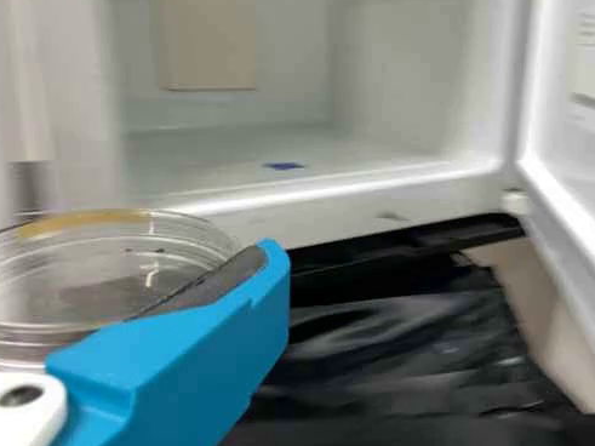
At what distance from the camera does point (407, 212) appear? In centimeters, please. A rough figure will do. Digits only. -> 35
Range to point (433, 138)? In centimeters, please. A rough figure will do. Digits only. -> 43
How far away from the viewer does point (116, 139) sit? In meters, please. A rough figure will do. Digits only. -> 0.26
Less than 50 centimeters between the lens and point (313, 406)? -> yes
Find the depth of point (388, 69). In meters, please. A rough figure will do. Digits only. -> 0.48
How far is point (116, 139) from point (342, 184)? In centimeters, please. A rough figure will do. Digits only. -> 13
